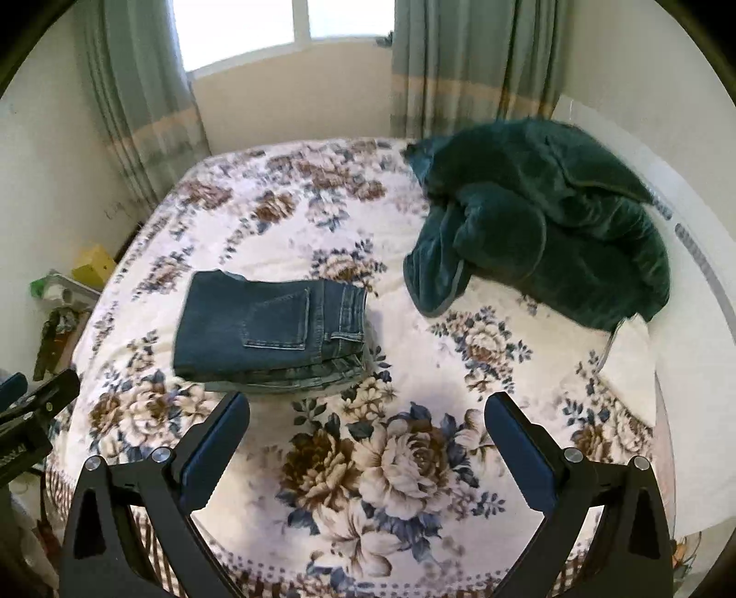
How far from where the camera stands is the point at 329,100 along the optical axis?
1.085 meters

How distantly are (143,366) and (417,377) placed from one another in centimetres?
56.2

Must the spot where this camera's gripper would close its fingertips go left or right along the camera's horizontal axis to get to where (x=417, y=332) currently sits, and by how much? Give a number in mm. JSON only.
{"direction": "right", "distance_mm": 92}

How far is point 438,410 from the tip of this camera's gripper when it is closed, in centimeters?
34.2

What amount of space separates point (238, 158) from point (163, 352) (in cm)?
93.6

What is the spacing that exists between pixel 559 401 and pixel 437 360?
259mm

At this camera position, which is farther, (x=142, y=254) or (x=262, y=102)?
(x=262, y=102)

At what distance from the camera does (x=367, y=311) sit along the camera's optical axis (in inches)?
21.16

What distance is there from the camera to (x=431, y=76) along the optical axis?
896 millimetres

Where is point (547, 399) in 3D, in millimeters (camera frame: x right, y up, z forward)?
(332, -163, 424)

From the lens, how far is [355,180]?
81.5 cm

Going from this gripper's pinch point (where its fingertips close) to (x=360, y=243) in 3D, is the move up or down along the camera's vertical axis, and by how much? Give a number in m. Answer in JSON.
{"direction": "up", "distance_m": 0.197}

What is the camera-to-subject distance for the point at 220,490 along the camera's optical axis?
0.333 m

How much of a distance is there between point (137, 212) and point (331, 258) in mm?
1839

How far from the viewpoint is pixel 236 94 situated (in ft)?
3.301

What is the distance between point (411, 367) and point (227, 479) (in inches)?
14.39

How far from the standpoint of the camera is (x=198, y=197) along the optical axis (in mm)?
828

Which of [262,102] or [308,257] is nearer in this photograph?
[308,257]

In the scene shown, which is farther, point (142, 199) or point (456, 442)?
point (142, 199)

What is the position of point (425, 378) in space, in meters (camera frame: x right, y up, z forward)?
(0.099, -0.114, 0.461)

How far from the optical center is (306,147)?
1.001 metres

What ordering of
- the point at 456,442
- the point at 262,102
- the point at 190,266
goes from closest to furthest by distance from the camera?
the point at 456,442 < the point at 190,266 < the point at 262,102

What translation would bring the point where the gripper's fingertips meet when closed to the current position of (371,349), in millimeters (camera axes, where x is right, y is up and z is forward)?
(6, -31, 362)

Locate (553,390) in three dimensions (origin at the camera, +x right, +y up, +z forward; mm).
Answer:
(353, -150, 433)

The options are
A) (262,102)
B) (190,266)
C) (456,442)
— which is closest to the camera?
(456,442)

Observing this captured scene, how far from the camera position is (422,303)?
53.6cm

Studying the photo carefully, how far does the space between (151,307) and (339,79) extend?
1.248 metres
